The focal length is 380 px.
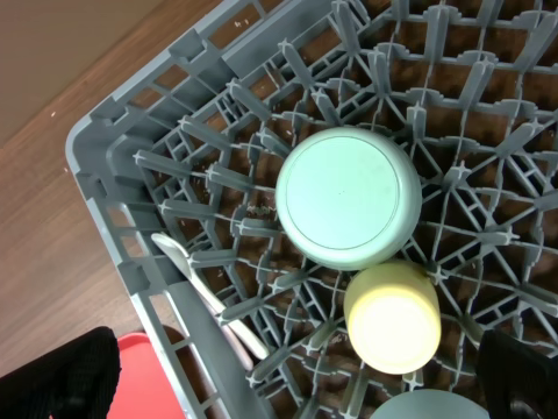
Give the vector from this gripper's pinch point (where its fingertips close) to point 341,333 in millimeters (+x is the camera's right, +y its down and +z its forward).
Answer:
(54, 82, 256)

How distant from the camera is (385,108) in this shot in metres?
0.35

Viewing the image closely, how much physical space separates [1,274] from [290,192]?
17.54 inches

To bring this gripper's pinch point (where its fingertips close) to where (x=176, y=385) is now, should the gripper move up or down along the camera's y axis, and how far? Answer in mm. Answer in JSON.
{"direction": "down", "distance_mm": 104}

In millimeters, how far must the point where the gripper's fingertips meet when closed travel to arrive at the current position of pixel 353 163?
192

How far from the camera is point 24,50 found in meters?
0.53

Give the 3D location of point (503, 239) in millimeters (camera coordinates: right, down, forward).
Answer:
(168, 22, 272)

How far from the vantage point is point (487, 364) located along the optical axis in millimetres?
88

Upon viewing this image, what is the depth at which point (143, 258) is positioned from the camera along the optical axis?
34.6 cm

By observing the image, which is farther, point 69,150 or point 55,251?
point 55,251

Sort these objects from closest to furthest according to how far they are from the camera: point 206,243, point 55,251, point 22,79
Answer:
point 206,243, point 55,251, point 22,79

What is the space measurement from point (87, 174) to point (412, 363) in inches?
12.41

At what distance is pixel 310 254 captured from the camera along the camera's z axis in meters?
0.28

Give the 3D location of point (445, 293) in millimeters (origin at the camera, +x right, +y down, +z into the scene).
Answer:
(145, 73, 320)

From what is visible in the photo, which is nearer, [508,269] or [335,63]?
[508,269]

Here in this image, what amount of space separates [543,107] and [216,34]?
0.986 ft

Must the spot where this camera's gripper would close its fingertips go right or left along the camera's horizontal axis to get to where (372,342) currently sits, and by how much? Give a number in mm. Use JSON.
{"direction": "right", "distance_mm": 55}

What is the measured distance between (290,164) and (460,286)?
0.603 feet

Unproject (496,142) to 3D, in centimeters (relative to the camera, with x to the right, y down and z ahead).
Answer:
(19.4, -6.0, 32.5)

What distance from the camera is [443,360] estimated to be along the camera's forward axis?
1.022ft

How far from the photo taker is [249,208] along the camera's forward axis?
0.39 metres

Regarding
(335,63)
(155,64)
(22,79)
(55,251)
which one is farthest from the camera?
(22,79)

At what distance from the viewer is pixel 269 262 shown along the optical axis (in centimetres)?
37.7

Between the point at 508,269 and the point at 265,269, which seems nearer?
the point at 508,269

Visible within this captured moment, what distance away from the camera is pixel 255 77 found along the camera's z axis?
0.40m

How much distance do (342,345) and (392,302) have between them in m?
0.14

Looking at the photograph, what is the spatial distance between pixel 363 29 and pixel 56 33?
0.41 m
